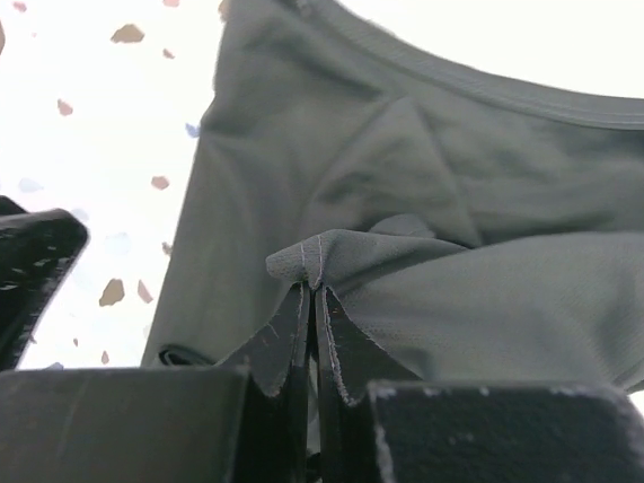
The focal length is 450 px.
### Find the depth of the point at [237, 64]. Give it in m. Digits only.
0.186

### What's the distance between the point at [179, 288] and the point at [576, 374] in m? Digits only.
0.190

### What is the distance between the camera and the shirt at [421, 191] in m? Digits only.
0.198

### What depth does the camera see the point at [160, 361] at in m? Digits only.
0.232

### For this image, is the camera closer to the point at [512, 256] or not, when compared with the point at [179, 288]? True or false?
True

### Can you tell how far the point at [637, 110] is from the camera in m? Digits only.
0.180

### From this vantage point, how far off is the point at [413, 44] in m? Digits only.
0.192

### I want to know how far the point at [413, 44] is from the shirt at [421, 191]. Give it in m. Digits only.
0.064

